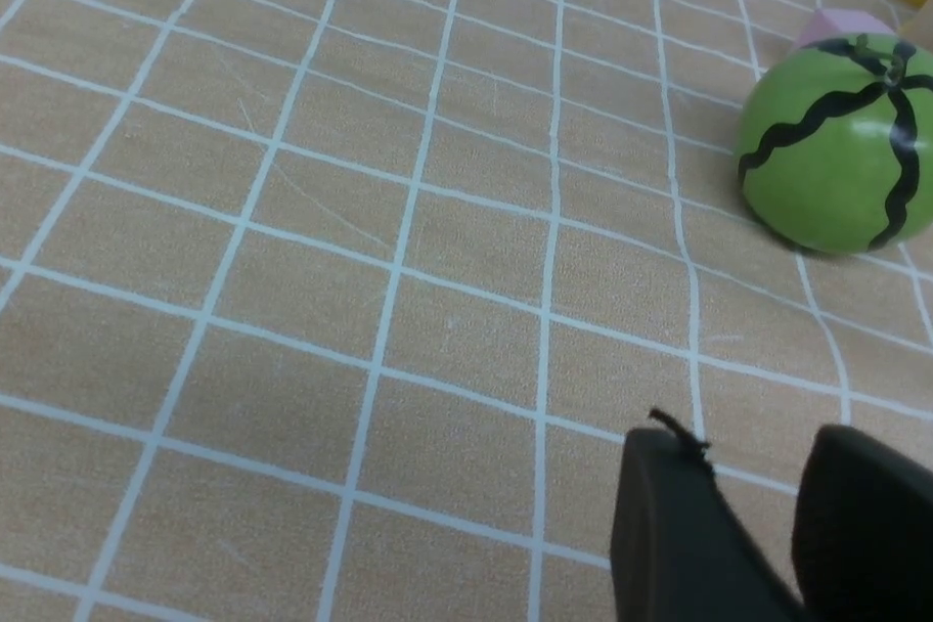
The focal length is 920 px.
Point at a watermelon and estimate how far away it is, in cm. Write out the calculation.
Location: (857, 134)
Edges: (856, 35), (856, 252)
Apparent size = 252 - 35 = 217 px
Real size: about 7.2 cm
Distance from the camera = focal length * real size / apparent size = 920 * 7.2 / 217 = 30.5 cm
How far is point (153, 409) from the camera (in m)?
0.220
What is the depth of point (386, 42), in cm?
35.5
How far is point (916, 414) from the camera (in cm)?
29.4
